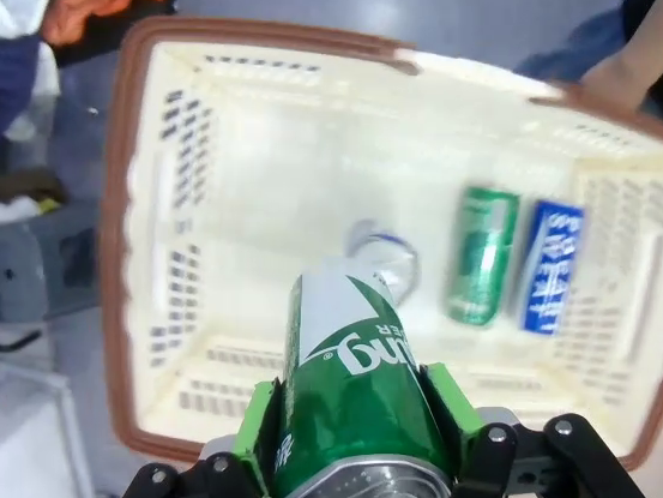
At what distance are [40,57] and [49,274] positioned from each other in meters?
0.57

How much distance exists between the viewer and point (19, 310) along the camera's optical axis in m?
0.99

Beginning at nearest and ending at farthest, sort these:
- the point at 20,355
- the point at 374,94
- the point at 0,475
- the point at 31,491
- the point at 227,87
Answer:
the point at 374,94 < the point at 227,87 < the point at 0,475 < the point at 31,491 < the point at 20,355

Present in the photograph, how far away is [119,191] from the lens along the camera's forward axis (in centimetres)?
21.9

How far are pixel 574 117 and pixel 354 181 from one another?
22.3 centimetres

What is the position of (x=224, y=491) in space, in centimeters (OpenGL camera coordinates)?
(-2.6, -5.7, -9.0)

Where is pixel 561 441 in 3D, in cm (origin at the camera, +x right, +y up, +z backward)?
(5.6, -4.7, -8.9)

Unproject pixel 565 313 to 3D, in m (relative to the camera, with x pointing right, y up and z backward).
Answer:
(0.239, -0.065, -0.398)

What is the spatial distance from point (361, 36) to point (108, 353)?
228mm

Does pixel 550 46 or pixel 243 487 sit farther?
pixel 550 46

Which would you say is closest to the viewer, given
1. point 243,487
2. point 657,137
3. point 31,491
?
point 243,487

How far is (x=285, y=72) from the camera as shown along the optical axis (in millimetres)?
277

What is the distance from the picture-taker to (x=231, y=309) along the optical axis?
431mm

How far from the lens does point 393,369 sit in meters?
0.13

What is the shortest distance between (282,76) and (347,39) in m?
0.10

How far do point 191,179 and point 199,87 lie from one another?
0.238 ft

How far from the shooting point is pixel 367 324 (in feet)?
0.50

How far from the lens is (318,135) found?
40.7 cm

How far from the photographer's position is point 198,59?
25.4cm

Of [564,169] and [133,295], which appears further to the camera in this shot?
[564,169]

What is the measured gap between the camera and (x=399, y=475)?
0.09m

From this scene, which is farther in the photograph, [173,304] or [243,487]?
[173,304]

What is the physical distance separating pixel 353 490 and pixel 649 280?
1.010 ft
